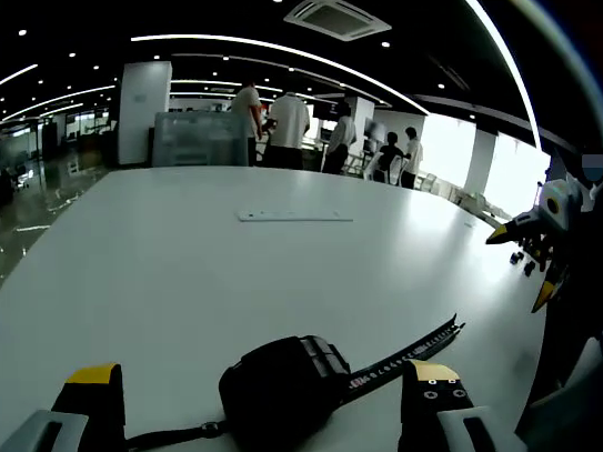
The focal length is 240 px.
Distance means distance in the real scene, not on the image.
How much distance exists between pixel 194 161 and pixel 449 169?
619.2 centimetres

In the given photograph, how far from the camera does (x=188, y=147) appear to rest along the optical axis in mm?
979

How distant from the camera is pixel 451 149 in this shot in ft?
16.715

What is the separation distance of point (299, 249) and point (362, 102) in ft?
22.290

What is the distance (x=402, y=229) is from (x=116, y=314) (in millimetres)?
609

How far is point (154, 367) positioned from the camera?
147mm

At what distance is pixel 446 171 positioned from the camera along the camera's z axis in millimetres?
5257

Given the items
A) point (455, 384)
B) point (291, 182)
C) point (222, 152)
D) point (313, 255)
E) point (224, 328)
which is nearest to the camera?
point (455, 384)

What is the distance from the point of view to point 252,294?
26.4cm

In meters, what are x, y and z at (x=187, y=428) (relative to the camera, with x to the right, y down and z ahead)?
(-0.080, 0.146, 0.108)

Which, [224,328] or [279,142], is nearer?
[224,328]

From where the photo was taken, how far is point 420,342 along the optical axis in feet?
0.749

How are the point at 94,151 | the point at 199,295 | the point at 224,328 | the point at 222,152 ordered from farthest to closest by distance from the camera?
1. the point at 94,151
2. the point at 222,152
3. the point at 199,295
4. the point at 224,328

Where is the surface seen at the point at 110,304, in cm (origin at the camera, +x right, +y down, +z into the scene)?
(-21.4, 8.4, 18.9)

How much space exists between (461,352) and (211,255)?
373mm

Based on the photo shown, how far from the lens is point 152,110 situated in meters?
3.703

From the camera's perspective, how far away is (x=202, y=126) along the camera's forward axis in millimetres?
997

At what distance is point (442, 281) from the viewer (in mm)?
371

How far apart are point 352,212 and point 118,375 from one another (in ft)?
1.935

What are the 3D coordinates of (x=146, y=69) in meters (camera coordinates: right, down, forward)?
(-3.017, -3.381, 3.253)

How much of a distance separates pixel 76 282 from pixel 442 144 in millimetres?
6981

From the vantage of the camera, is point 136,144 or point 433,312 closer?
point 433,312

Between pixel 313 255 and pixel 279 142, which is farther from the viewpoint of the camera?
pixel 279 142
